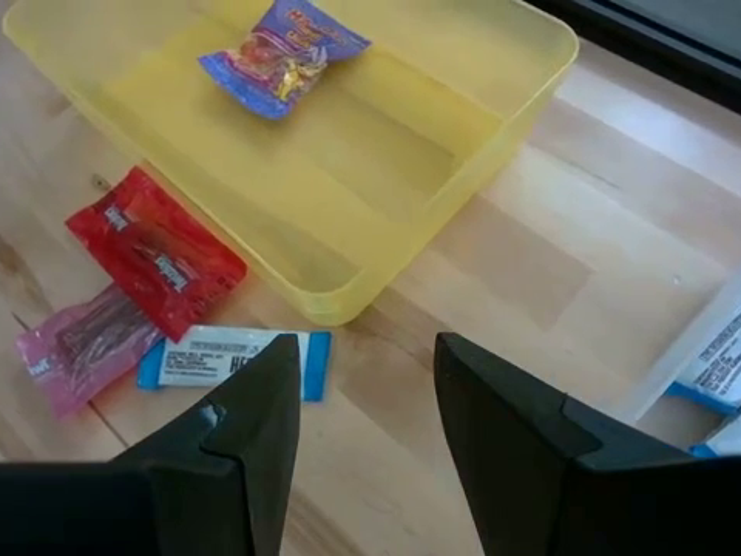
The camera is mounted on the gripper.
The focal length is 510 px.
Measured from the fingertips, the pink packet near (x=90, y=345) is 0.193 m away.
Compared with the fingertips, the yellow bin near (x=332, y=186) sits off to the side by 0.012 m left.
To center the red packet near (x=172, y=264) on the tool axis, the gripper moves 0.094 m left and 0.029 m down.
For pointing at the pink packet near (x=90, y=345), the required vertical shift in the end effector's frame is down.
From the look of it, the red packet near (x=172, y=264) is 0.258 m from the camera.
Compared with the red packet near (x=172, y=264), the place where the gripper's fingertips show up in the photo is lower.
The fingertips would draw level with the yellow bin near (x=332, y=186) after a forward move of 0.192 m.
